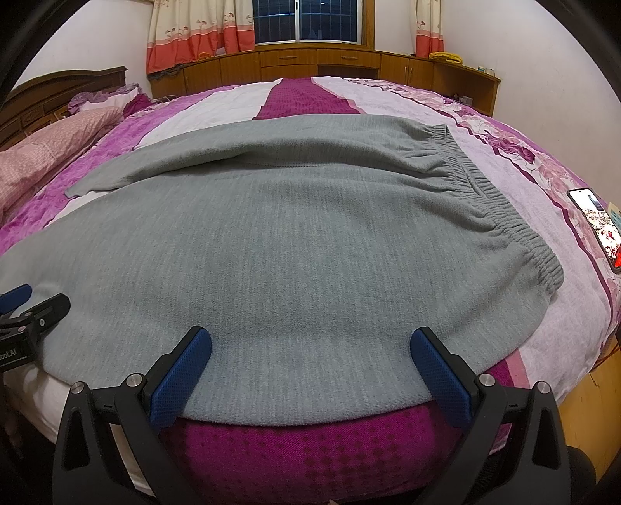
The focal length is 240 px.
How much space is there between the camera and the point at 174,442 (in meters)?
0.062

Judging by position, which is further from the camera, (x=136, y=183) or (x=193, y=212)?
(x=136, y=183)

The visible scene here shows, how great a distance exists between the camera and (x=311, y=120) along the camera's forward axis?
0.277 meters

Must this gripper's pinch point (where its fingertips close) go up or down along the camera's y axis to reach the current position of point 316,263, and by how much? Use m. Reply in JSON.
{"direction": "up", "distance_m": 0.035}

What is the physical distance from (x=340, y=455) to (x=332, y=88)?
0.848m

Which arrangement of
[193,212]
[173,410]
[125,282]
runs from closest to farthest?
[173,410], [125,282], [193,212]

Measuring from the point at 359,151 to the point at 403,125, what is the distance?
147mm

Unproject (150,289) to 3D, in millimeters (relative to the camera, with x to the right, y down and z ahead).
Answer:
(-89, 16, 111)

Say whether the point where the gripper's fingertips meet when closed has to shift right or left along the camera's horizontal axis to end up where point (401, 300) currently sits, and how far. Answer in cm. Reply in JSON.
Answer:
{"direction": "right", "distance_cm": 4.2}

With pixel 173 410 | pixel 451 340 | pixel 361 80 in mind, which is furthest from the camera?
pixel 361 80

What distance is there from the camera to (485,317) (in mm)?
95

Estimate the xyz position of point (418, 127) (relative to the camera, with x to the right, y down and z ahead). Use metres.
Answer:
(0.144, -0.177, 0.257)

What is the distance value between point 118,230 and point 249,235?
11.8 centimetres

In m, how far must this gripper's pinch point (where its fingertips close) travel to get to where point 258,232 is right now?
0.061

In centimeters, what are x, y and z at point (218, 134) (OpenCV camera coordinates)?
(-13.0, -17.9, 28.8)

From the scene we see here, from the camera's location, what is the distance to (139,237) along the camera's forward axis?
0.137m

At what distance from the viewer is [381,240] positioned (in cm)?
12.8

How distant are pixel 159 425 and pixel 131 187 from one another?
224 millimetres

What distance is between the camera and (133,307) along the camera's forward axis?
0.103 metres

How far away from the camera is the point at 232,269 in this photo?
0.119m

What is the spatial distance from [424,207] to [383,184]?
3.2 centimetres

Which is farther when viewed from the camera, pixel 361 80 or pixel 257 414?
pixel 361 80

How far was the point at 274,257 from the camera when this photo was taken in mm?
123

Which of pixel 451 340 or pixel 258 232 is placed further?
pixel 258 232

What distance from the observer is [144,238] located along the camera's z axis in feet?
0.445

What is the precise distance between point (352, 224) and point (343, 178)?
0.155 ft

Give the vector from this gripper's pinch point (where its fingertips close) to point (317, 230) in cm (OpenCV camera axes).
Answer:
(0.3, -5.4, 0.5)
